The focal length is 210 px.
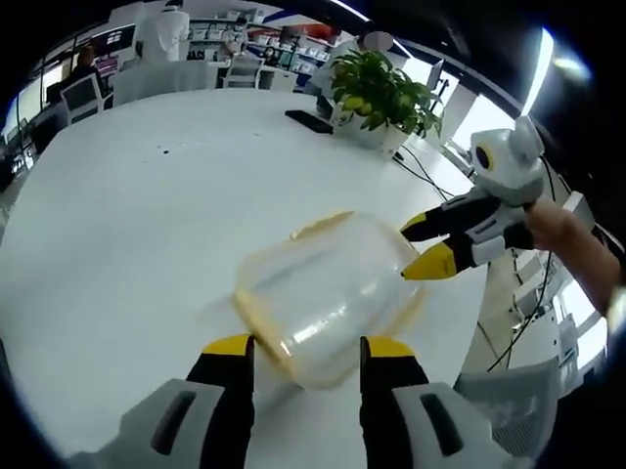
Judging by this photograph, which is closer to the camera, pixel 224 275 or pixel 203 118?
pixel 224 275

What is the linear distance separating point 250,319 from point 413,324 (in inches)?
8.05

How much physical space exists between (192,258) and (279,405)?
0.17m

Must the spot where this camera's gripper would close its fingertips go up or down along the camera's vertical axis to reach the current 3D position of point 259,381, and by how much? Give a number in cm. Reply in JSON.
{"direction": "down", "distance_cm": 7.1}

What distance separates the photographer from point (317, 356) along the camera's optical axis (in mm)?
169

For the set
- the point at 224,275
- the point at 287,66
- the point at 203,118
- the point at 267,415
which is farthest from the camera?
the point at 287,66

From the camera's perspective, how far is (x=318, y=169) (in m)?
0.40

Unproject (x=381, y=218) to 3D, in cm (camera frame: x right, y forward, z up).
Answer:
(13.1, 35.9, 4.3)

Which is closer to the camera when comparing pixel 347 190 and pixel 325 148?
pixel 347 190

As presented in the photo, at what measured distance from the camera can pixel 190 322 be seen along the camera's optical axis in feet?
0.51

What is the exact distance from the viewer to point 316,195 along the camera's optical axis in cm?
33.4

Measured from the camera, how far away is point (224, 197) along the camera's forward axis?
0.27 metres

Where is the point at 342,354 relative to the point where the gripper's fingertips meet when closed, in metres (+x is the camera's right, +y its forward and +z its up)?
(0.034, 0.052, -0.058)

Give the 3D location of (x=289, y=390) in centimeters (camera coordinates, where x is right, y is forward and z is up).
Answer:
(-1.8, 14.8, -13.1)

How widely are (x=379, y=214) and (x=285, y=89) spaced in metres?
3.23

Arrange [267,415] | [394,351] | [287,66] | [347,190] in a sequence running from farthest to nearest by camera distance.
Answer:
[287,66] > [347,190] > [267,415] > [394,351]

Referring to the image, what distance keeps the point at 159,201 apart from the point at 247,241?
0.14 metres

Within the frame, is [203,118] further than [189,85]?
No

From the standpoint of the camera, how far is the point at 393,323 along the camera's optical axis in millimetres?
223

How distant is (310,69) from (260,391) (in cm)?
569.5

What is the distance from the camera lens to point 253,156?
35.5 cm

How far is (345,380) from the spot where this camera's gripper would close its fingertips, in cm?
10.4

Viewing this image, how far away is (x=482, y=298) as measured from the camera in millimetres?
332

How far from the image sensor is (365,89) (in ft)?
1.52

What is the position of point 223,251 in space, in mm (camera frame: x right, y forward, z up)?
(-95, 216, -11)

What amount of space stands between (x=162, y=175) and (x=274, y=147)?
0.24 m

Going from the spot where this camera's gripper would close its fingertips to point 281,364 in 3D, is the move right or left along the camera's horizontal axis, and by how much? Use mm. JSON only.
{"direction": "left", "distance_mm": 22}
